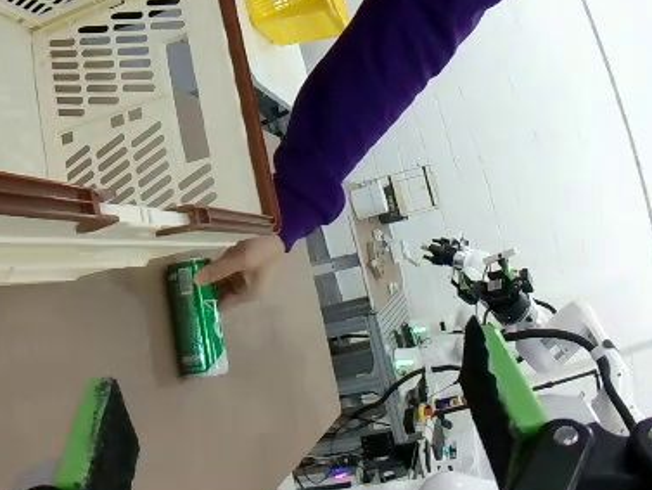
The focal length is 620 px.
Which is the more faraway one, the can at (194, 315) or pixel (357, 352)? pixel (357, 352)
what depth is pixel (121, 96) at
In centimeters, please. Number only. 51.0
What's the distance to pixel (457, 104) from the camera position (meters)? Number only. 4.268
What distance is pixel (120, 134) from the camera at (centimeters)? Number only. 50.9
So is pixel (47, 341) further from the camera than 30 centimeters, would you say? yes
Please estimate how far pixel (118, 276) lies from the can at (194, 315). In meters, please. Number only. 0.111
